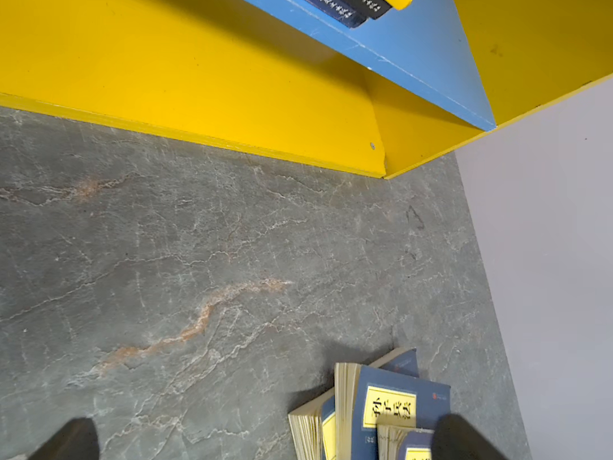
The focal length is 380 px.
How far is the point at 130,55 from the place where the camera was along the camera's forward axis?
0.27m

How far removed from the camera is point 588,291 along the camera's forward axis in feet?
2.20

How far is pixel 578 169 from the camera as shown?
2.310 feet

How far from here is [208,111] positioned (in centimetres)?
31.2

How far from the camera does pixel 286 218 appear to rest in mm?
367

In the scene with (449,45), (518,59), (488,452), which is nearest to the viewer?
(488,452)

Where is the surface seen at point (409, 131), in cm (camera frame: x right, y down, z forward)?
(13.0, -12.0, 51.7)

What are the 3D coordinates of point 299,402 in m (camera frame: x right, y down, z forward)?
(-0.007, 0.132, 0.318)

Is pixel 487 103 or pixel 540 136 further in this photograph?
pixel 540 136

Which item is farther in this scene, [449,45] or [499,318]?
[499,318]

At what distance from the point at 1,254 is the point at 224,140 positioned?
0.600 feet

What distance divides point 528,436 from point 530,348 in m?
0.13

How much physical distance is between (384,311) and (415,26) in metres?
0.27

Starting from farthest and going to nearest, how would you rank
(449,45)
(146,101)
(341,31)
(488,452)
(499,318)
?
(499,318) > (449,45) > (146,101) > (341,31) > (488,452)

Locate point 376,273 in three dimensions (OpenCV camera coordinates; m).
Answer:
(0.078, 0.047, 0.458)

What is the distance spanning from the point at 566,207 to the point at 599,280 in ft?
0.39

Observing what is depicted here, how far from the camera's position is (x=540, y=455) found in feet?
2.21

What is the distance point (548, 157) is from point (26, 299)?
2.635 ft

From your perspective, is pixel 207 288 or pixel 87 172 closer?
pixel 87 172

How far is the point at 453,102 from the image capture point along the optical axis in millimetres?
364

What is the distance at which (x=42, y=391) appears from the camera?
0.18 meters

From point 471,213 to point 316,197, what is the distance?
483 millimetres

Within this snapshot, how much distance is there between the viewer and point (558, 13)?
1.358 feet
